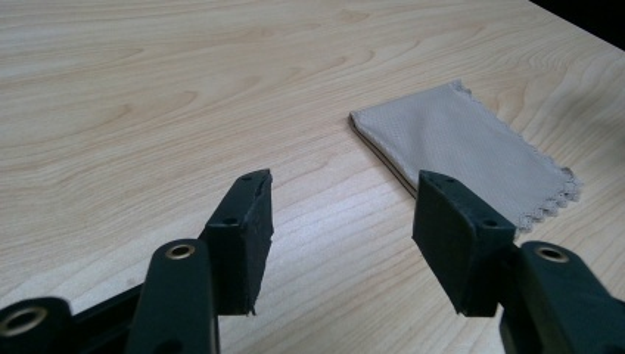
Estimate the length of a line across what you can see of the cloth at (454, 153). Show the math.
Actual span ~ 12.7 cm
Opposite edges: (389, 102), (540, 220)
Apparent span = sqrt((540 - 389)**2 + (220 - 102)**2) = 192 px
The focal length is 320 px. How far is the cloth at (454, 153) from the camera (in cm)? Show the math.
Distance = focal length * actual span / apparent span = 320 * 12.7 / 192 = 21.2 cm
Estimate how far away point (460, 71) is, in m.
0.303
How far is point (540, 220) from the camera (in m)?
0.202
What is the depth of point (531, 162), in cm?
23.4
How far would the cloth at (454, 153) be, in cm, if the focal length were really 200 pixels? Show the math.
Distance = focal length * actual span / apparent span = 200 * 12.7 / 192 = 13.2 cm
